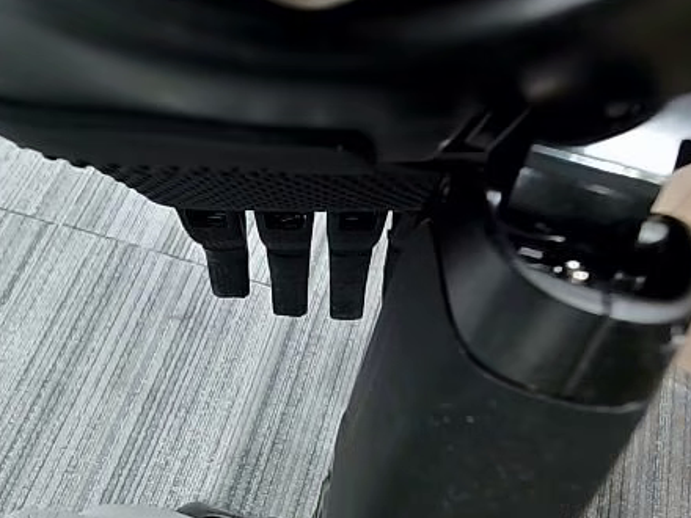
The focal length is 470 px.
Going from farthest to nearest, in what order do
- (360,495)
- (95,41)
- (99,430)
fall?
(99,430)
(360,495)
(95,41)

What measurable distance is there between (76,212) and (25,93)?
2.086ft

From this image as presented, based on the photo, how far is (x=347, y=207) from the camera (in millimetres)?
89

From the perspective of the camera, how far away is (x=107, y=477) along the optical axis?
18.58 inches

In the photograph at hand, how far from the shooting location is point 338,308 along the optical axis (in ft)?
0.596

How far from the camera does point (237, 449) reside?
0.491 m

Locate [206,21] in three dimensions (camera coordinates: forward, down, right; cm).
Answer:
(4.6, -2.2, -1.3)

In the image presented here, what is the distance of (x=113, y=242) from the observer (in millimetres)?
590

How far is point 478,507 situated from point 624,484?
0.556 metres

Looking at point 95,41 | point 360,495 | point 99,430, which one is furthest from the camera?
point 99,430

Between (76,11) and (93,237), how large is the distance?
618 millimetres

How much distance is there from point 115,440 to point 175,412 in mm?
66

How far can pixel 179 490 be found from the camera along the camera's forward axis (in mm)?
471

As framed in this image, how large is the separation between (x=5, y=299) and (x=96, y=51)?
24.92 inches

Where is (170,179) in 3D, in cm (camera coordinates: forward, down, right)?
(7.7, -1.3, -2.8)

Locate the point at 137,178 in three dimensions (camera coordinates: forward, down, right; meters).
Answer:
(0.077, -0.013, -0.034)

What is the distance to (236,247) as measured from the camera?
0.489 feet

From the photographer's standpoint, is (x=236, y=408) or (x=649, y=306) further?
(x=236, y=408)

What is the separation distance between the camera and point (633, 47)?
0.048 m

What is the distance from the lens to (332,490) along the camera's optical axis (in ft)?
0.266

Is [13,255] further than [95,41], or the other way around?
[13,255]

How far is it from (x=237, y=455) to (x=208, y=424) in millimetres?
47

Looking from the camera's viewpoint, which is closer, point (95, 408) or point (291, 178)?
point (291, 178)
